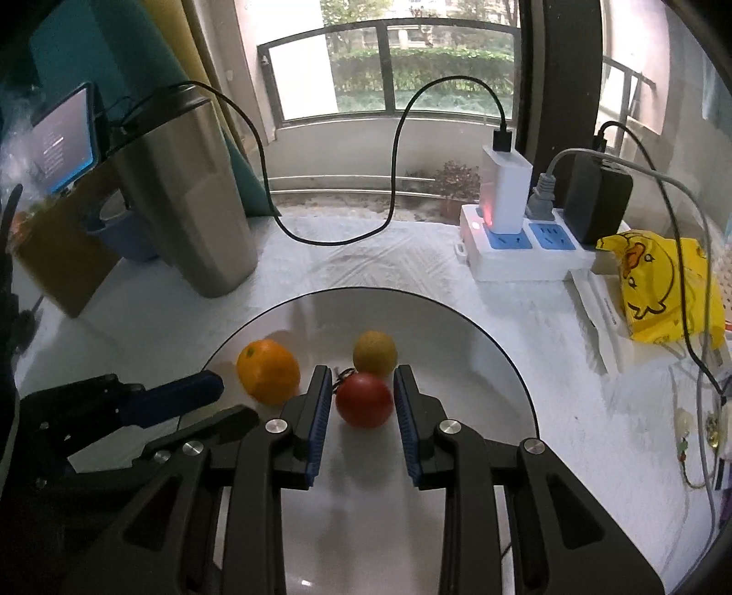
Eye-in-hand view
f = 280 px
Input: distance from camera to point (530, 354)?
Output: The camera is 0.151 m from point (530, 354).
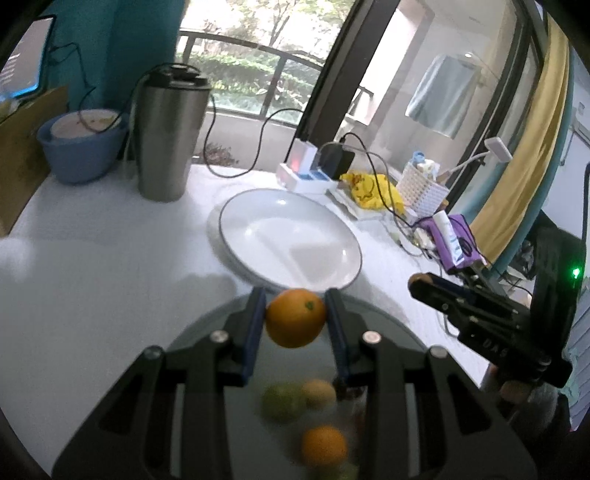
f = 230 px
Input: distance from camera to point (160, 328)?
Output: The camera is 0.150 m from point (160, 328).
